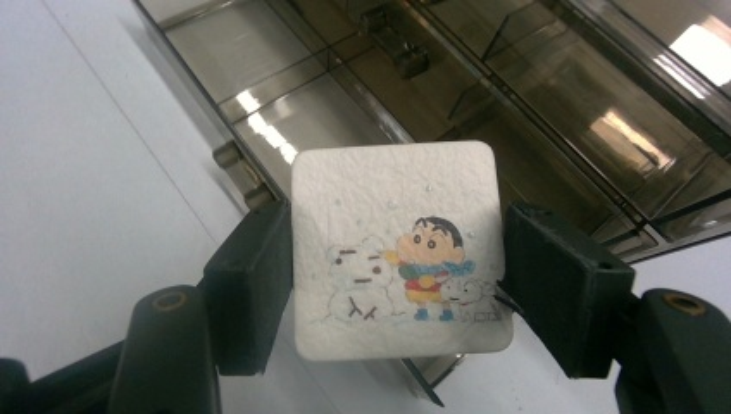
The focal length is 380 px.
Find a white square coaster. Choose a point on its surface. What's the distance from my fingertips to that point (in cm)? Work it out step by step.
Where the fingertips would meet: at (394, 228), depth ≈ 11.2 cm
White square coaster: at (397, 226), depth ≈ 8.7 cm
Ahead = object depth − fingertip depth = 8.7 − 11.2 = -2.5 cm
Right of the fingertips ≈ -0.1 cm
Down from the fingertips ≈ -0.2 cm
Total distance = √(ahead² + right² + down²) = √((-2.5)² + (-0.1)² + (-0.2)²) = 2.5 cm
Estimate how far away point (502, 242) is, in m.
0.090
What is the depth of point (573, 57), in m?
0.102
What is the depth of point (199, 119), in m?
0.183
